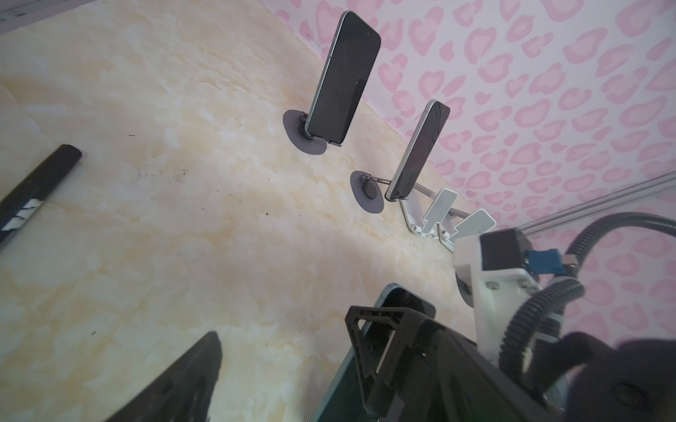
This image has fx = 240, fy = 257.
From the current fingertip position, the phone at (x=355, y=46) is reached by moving 3 cm to the right, 13 cm up and 30 cm forward.
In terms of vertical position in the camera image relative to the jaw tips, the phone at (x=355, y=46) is further up.
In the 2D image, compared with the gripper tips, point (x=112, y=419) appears lower.
